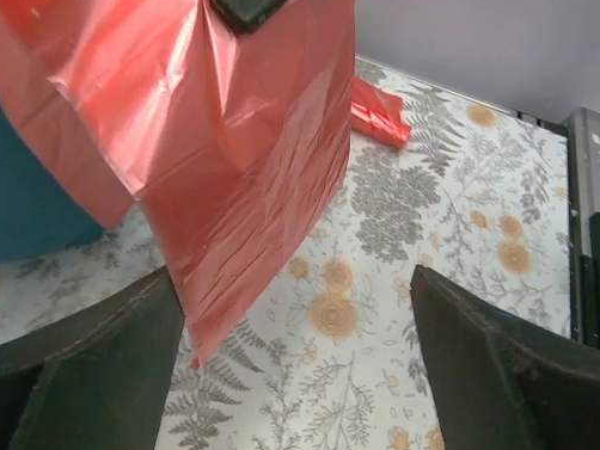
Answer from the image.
Question: Give me the depth of the spot at pixel (238,105).
Options: 8.3 inches | 5.1 inches
Answer: 5.1 inches

Question: Give me the depth of the spot at pixel (34,313).
Options: 15.1 inches | 5.3 inches | 25.5 inches | 8.9 inches
Answer: 15.1 inches

Question: Give me the depth of the spot at pixel (23,166).
Options: 11.6 inches | 23.9 inches
Answer: 11.6 inches

Question: Give me the depth of the spot at pixel (558,158).
Options: 48.2 inches | 23.9 inches | 11.9 inches
Answer: 23.9 inches

Question: Give me the depth of the spot at pixel (158,78).
Options: 1.3 inches | 4.5 inches | 3.0 inches | 2.0 inches
Answer: 4.5 inches

Question: Give me the depth of the spot at pixel (489,29).
Options: 44.2 inches | 24.1 inches
Answer: 24.1 inches

Question: Please verify whether the lens is less than 20 inches from the spot at pixel (208,375).
Options: Yes | No
Answer: Yes

Question: Please compute the straight-line distance between the spot at pixel (34,313) and the spot at pixel (158,78).
Options: 7.3 inches | 13.5 inches | 4.0 inches | 24.9 inches
Answer: 13.5 inches

